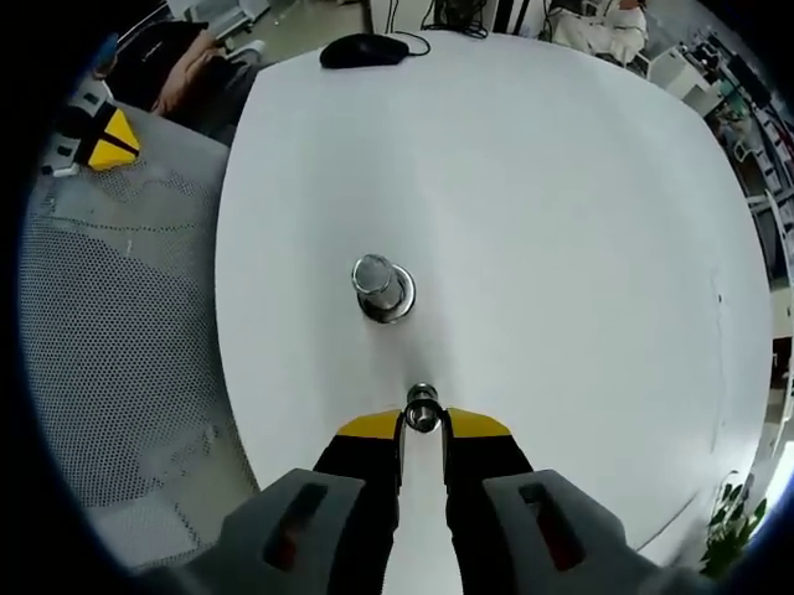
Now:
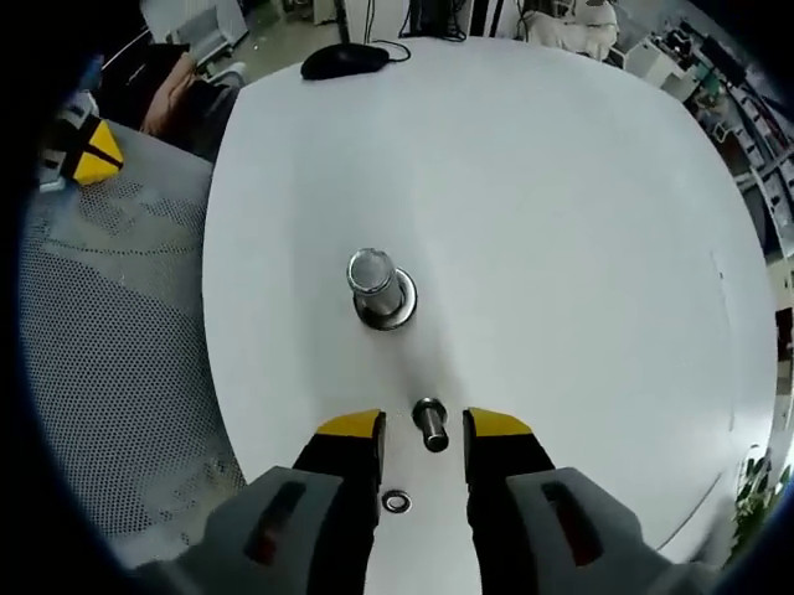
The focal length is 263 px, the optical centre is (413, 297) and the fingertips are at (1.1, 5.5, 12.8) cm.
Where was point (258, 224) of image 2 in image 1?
[271, 213]
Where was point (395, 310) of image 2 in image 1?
[395, 305]
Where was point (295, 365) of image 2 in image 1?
[301, 350]
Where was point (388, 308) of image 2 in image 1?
[389, 302]
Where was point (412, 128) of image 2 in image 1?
[426, 125]
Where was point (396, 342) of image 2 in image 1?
[395, 334]
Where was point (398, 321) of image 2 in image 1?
[398, 315]
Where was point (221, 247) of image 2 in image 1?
[235, 237]
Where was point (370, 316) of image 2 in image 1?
[371, 309]
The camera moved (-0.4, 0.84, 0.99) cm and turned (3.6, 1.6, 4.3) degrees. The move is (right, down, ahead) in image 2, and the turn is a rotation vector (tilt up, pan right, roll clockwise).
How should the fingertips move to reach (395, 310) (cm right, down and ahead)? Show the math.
In image 1: (395, 305)
Lens distortion: small
With the camera's turn undone = (395, 305) rotated by (-3.6, -1.6, -4.3) degrees = (389, 323)
Parallax in y = 323 - 310 = 13 px
Pixels from centre = 323 - 297 = 26 px
Depth = (focal length * move down - pixels from centre * move ahead) / parallax = (263 * 0.84 - 26 * 0.99) / 13 = (220.92 - 25.74) / 13 = 195.18 / 13 = 15.0 cm
Right of the camera = (x - centre x) * depth / focal length = (395 - 413) * 15.0 / 263 = -1.0 cm
Down from the camera = (y - centre y) * depth / focal length = (310 - 297) * 15.0 / 263 = 0.7 cm
From the fingertips = (right, down, depth) - fingertips = (-1.0, 0.7, 15.0) - (1.1, 5.5, 12.8) = (-2.1, -4.8, 2.2) cm
Between the fingers? no
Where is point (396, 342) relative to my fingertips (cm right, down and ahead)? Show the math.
In image 1: (395, 334)
Lens distortion: small
With the camera's turn undone = (395, 334) rotated by (-3.6, -1.6, -4.3) degrees = (391, 353)
Parallax in y = 353 - 342 = 11 px
Pixels from centre = 353 - 297 = 56 px
Depth = (focal length * move down - pixels from centre * move ahead) / parallax = (263 * 0.84 - 56 * 0.99) / 11 = (220.92 - 55.44) / 11 = 165.48 / 11 = 15.0 cm
Right of the camera = (x - centre x) * depth / focal length = (396 - 413) * 15.0 / 263 = -1.0 cm
Down from the camera = (y - centre y) * depth / focal length = (342 - 297) * 15.0 / 263 = 2.6 cm
From the fingertips = (right, down, depth) - fingertips = (-1.0, 2.6, 15.0) - (1.1, 5.5, 12.8) = (-2.1, -2.9, 2.2) cm
Between the fingers? no
